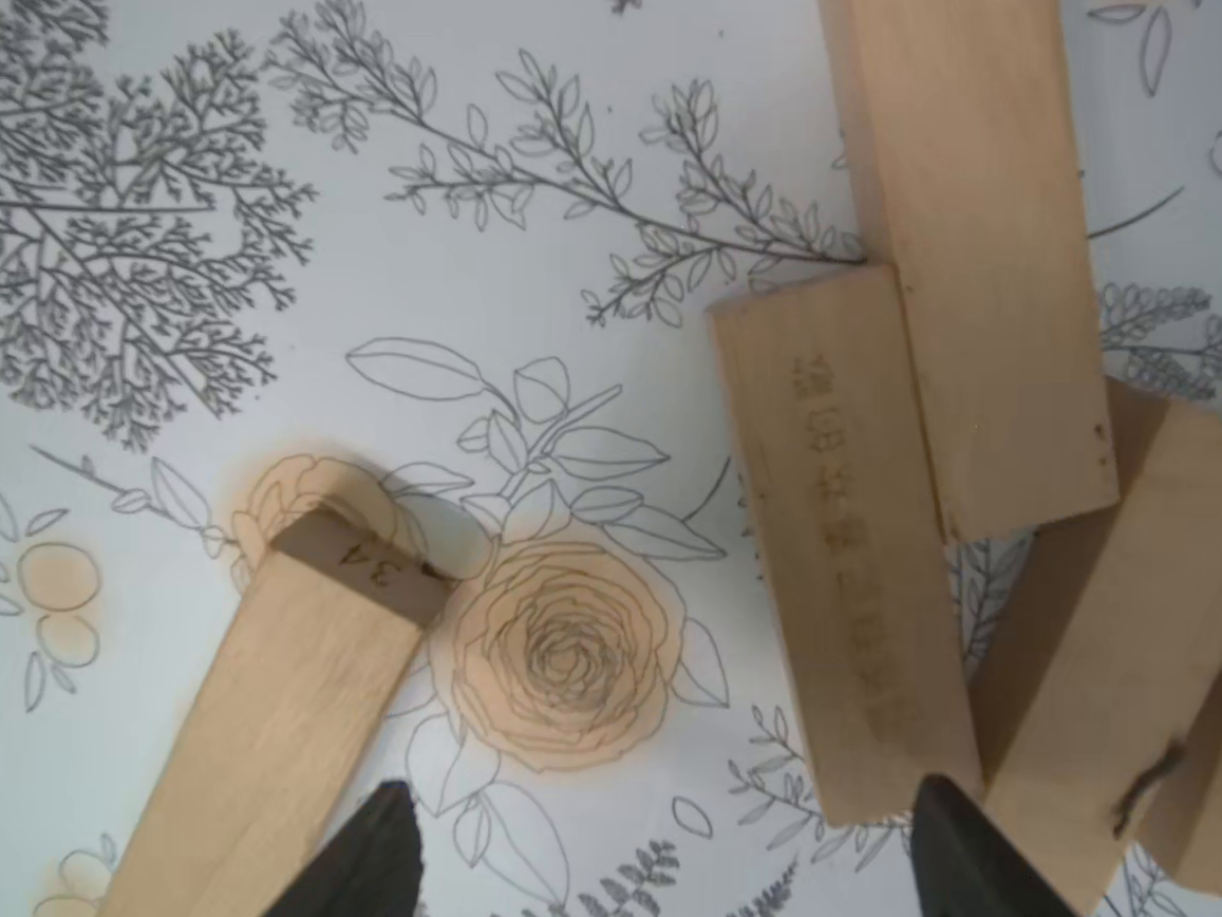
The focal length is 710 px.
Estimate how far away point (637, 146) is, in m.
0.105
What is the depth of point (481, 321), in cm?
10.9
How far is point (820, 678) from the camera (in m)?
0.107
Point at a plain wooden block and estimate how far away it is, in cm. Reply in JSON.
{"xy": [810, 343], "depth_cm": 9.7}
